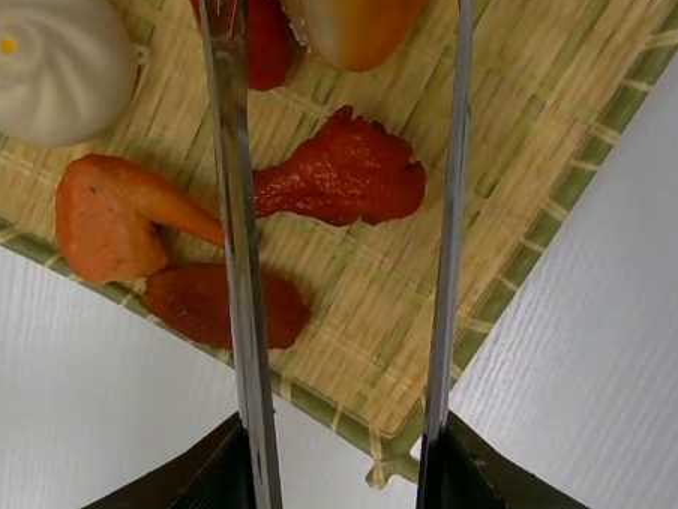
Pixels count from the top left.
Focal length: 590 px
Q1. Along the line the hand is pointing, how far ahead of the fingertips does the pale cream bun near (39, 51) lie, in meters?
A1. 0.105

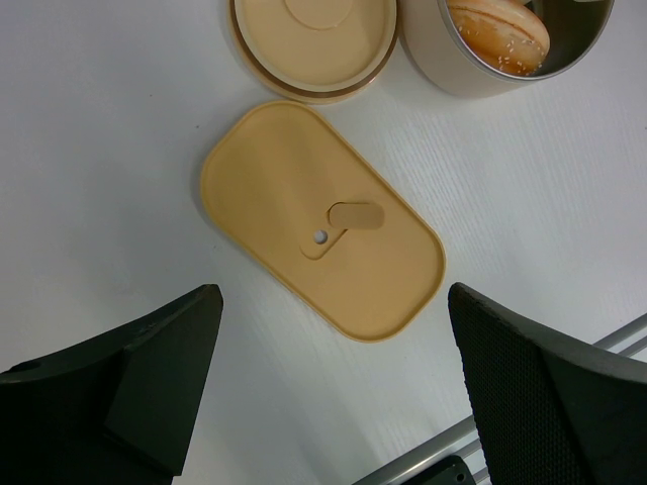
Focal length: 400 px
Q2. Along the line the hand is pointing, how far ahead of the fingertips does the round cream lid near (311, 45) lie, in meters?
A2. 0.186

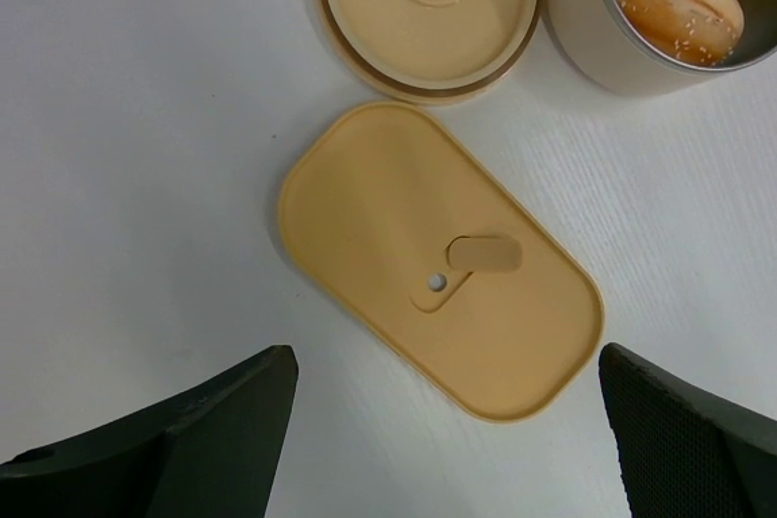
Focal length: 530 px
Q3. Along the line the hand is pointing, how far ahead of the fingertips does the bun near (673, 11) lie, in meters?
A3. 0.164

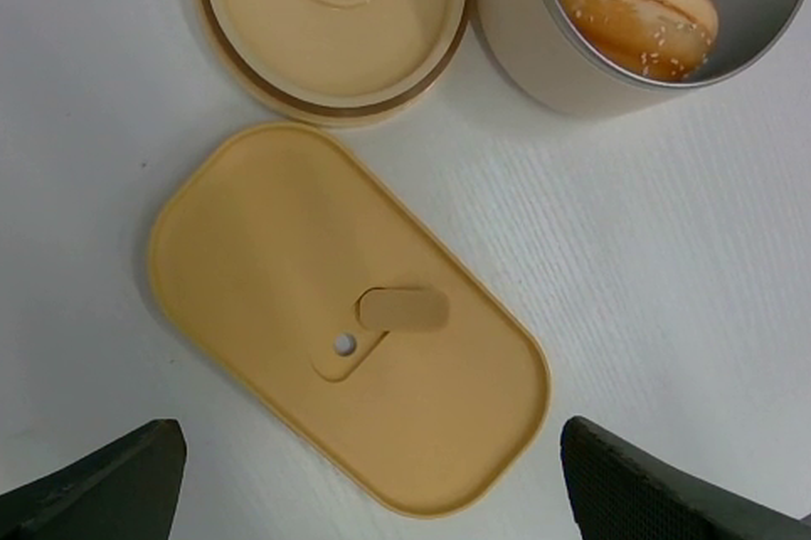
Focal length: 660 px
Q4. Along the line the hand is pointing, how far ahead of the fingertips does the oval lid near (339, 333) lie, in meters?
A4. 0.108

